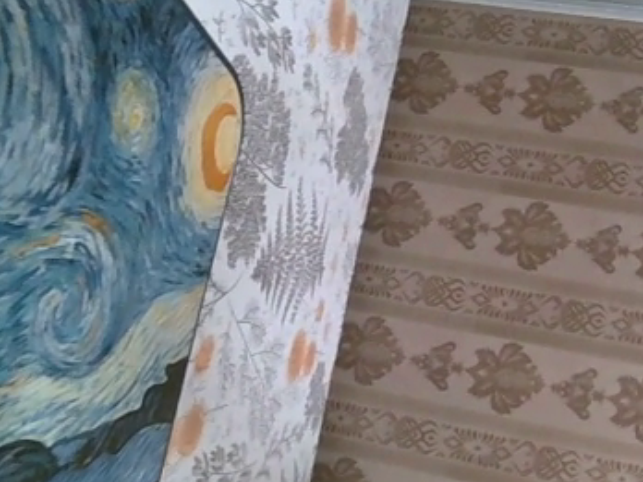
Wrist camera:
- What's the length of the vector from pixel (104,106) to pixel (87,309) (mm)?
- approx. 33 millimeters
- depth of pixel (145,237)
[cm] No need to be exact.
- approx. 14 centimeters
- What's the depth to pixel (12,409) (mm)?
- approx. 106 millimeters
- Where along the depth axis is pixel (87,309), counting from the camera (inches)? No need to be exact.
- approx. 5 inches
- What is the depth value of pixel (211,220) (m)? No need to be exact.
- approx. 0.16 meters
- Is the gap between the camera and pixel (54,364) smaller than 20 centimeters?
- yep
